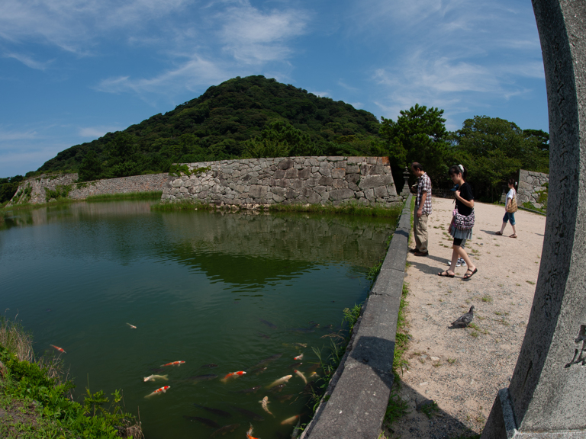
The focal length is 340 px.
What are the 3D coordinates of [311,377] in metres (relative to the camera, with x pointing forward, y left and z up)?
(3.41, -0.19, -1.58)

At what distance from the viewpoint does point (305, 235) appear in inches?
421

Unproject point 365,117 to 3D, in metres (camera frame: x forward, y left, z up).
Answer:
(58.13, -12.50, 17.39)

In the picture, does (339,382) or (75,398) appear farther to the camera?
(75,398)

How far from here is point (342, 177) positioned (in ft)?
53.1

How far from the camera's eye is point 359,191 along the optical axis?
15815 millimetres

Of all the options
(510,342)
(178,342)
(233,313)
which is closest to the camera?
(510,342)

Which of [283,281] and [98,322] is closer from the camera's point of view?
[98,322]

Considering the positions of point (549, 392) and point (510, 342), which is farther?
point (510, 342)

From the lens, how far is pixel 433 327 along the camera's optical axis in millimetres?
3606

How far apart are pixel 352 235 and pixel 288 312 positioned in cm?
584

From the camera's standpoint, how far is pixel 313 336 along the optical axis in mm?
4244

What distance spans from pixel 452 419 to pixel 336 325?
2276 millimetres

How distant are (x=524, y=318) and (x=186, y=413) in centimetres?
362

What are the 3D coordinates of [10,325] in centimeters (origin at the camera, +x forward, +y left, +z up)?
(491, 394, -149)

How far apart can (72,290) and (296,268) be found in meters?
4.13

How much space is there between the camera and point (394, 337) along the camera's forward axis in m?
3.01

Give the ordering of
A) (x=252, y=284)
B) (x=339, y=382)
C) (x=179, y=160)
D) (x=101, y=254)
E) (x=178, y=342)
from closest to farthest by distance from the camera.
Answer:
1. (x=339, y=382)
2. (x=178, y=342)
3. (x=252, y=284)
4. (x=101, y=254)
5. (x=179, y=160)

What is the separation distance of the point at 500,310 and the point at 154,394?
386 centimetres

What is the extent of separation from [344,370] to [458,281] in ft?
10.4

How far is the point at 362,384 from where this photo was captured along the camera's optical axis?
2.40 m

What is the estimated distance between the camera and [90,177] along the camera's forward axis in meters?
40.3

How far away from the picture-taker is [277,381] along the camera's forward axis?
3397mm
